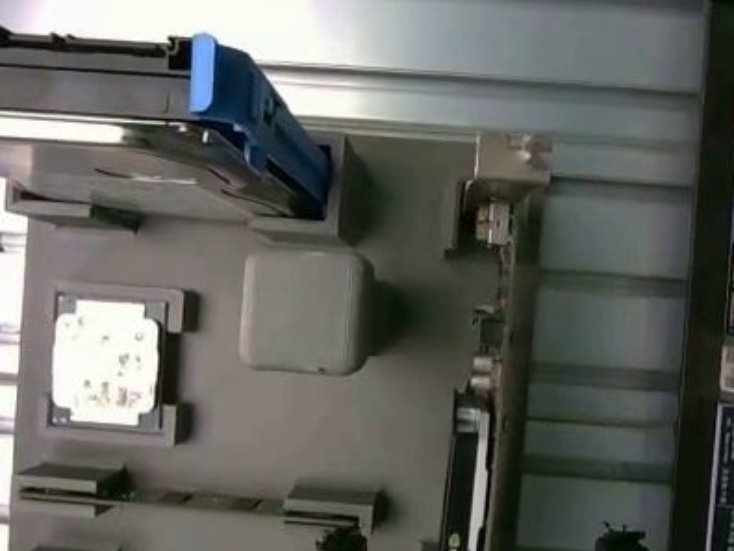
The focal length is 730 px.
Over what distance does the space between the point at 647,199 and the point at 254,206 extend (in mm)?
164

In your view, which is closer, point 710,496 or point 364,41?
point 710,496

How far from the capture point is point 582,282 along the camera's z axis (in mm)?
305

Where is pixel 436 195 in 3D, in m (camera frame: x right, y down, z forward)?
(0.030, -0.033, 0.310)

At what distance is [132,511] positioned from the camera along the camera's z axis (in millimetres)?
317

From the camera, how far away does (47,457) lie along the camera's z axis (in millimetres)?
321

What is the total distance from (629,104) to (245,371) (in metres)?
0.20

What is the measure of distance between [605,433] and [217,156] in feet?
0.67

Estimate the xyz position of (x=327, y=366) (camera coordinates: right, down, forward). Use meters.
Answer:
(-0.009, 0.021, 0.169)

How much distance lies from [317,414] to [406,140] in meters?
0.12

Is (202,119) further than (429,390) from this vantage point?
No

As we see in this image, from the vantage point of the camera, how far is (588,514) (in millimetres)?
299

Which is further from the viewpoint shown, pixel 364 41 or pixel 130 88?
pixel 364 41

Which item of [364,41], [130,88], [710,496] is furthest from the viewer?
[364,41]

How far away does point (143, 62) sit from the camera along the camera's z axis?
0.17m

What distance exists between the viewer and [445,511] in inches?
8.96

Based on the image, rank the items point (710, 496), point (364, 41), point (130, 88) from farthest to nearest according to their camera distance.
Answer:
1. point (364, 41)
2. point (710, 496)
3. point (130, 88)

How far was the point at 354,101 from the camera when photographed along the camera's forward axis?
322 millimetres

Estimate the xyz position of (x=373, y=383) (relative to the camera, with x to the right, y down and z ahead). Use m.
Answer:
(0.003, 0.046, 0.309)

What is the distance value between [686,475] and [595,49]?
182 mm

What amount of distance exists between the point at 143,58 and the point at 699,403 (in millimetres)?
234

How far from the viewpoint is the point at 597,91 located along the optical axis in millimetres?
308

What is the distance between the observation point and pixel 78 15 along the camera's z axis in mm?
341
